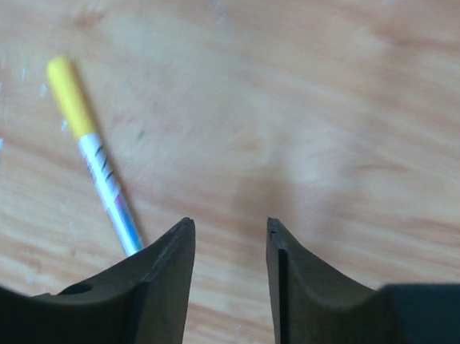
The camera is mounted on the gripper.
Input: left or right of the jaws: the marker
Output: left
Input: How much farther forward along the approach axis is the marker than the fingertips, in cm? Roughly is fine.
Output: 8
